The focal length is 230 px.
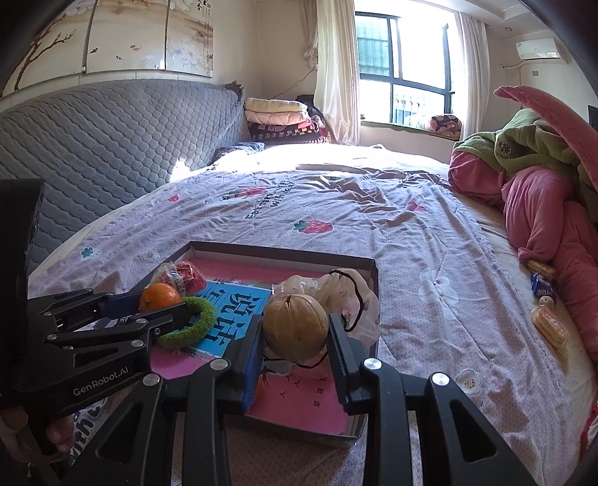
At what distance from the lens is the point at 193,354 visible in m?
0.205

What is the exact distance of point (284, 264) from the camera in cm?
33.0

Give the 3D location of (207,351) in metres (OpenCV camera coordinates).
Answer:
(-0.091, 0.092, 0.210)

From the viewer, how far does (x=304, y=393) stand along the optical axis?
0.170m

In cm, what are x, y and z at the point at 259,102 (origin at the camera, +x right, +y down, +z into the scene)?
(-30.9, -130.7, 154.4)

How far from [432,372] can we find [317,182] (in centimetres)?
59.7

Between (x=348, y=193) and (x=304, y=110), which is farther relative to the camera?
(x=304, y=110)

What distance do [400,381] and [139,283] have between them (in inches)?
12.99

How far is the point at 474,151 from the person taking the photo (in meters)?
0.597

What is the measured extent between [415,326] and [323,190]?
1.585ft

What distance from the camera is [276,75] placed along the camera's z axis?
202.8 centimetres

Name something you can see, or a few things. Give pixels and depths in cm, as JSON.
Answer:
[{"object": "round tan-yellow fruit", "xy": [295, 330], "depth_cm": 10.0}]

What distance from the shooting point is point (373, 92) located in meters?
2.468

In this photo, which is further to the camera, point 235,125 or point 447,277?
point 235,125

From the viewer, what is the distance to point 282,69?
1.978 meters

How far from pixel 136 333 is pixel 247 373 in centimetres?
8.2

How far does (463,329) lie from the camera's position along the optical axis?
21.4 cm

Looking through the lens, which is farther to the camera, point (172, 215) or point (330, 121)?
point (330, 121)
